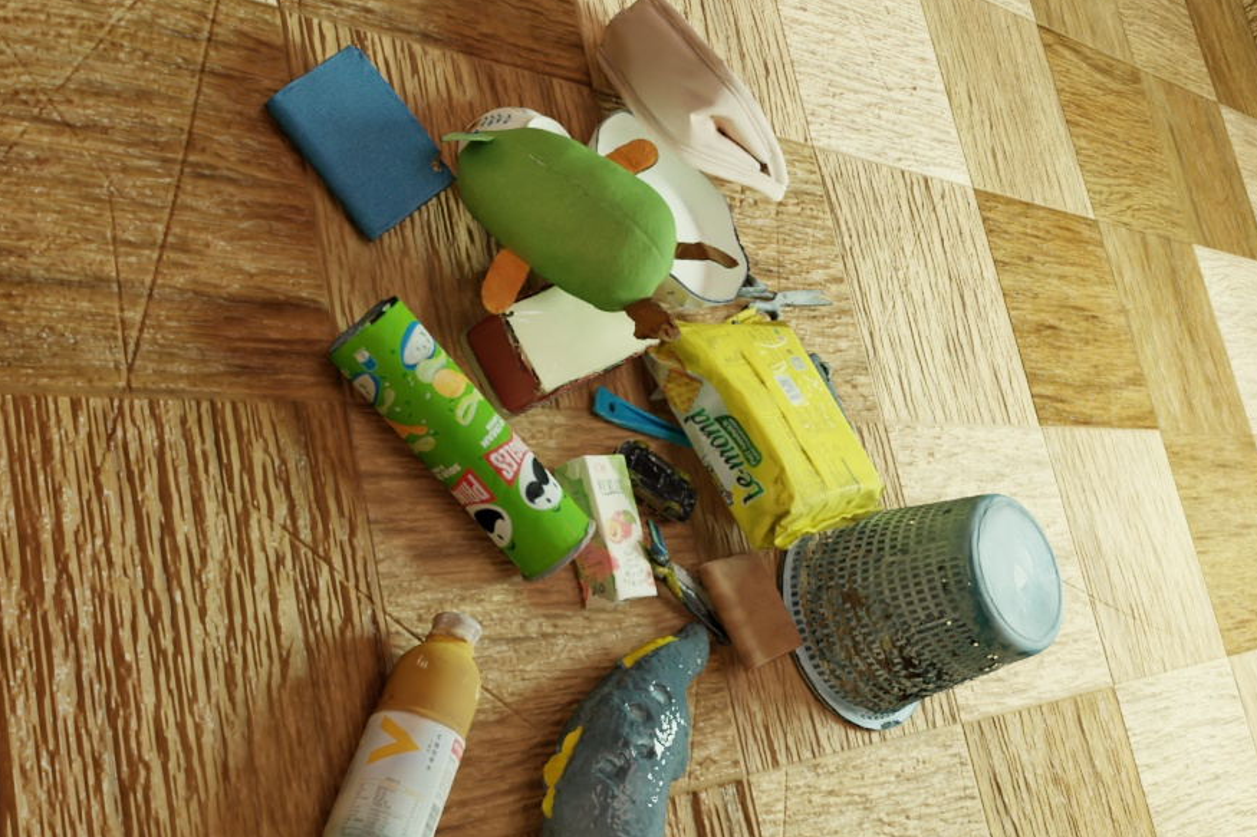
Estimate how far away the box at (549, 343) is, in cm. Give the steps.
Edges: (486, 385), (627, 316)
Real size across the view ≈ 13.1 cm
Size in pixels = √((627 - 486)² + (385 - 316)²) = 157 px
Focal length ≈ 1320 px
Distance = focal length × real size / size in pixels = 1320 × 13.1 / 157 = 110.1 cm
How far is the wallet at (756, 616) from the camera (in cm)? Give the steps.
Edges: (735, 555), (761, 665)
Real size across the view ≈ 10.1 cm
Size in pixels = √((761 - 735)² + (665 - 555)²) = 113 px
Distance = focal length × real size / size in pixels = 1320 × 10.1 / 113 = 118.0 cm
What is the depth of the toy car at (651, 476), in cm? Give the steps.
Edges: (615, 451), (694, 509)
Real size across the view ≈ 8.5 cm
Size in pixels = √((694 - 615)² + (509 - 451)²) = 98 px
Distance = focal length × real size / size in pixels = 1320 × 8.5 / 98 = 114.5 cm
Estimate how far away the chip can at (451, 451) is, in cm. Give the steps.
Edges: (356, 321), (567, 562)
Real size across the view ≈ 24.3 cm
Size in pixels = √((567 - 356)² + (562 - 321)²) = 320 px
Distance = focal length × real size / size in pixels = 1320 × 24.3 / 320 = 100.2 cm
